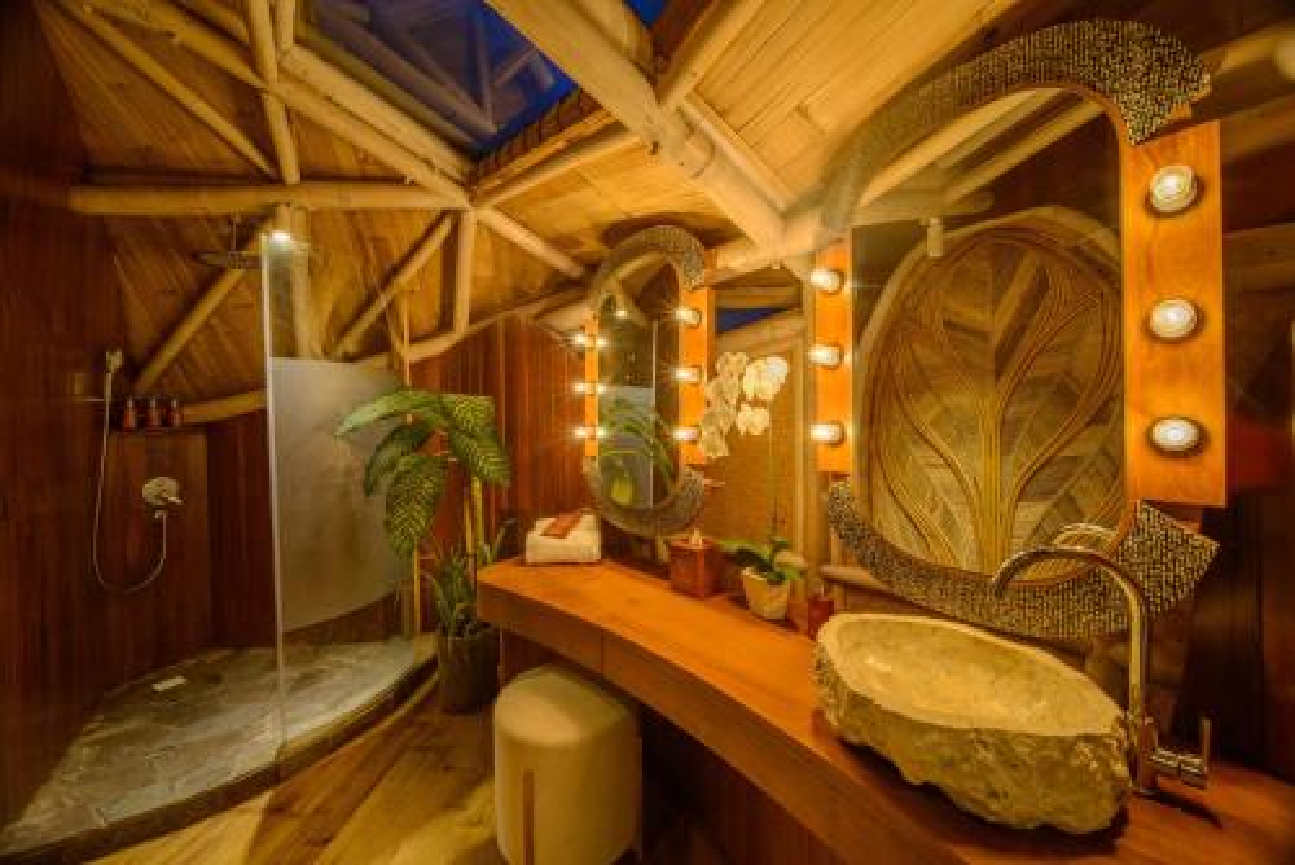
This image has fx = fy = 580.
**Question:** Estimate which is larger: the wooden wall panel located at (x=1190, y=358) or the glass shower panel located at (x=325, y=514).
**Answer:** The glass shower panel.

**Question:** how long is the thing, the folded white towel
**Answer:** About 26 cm.

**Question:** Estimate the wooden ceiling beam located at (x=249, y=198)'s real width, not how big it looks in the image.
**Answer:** About 8 cm.

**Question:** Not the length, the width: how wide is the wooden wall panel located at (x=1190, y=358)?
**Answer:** About 17 cm.

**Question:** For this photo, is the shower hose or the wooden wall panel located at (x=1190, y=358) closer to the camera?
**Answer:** The wooden wall panel.

